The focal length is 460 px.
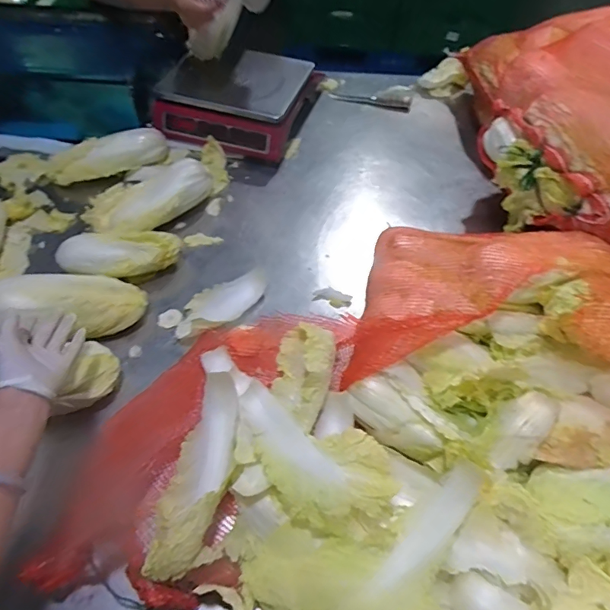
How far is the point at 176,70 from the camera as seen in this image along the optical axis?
992 millimetres

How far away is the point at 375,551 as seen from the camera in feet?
1.80

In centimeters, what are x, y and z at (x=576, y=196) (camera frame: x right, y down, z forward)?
(41.0, -16.4, 68.2)

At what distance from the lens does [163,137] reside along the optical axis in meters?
0.96

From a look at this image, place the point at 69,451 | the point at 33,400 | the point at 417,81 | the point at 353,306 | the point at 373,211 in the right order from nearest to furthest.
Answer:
the point at 33,400, the point at 69,451, the point at 353,306, the point at 373,211, the point at 417,81

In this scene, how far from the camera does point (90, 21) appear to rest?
1.00m

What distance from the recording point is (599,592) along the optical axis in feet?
1.56

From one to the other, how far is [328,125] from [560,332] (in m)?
0.70

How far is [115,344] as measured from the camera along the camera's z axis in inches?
29.42

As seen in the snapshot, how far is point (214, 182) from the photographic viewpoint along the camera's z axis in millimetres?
919

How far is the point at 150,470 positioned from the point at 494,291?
0.52 metres

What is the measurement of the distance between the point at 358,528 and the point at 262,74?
88.2cm

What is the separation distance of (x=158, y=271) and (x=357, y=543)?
1.756 ft

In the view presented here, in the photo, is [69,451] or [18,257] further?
[18,257]

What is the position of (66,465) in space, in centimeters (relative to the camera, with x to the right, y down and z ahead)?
(-32.3, 21.7, 63.4)

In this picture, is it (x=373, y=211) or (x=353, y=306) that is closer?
(x=353, y=306)

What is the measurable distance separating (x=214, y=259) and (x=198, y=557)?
18.96 inches

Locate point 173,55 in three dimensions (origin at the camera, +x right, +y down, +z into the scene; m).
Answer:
(-0.299, -0.570, 1.026)

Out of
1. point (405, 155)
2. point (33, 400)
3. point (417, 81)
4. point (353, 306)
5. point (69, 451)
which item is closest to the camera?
point (33, 400)

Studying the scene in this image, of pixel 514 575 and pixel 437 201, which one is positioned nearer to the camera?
pixel 514 575

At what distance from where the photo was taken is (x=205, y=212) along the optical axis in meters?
0.91

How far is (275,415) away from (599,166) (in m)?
0.58

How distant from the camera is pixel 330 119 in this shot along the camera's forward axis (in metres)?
1.07
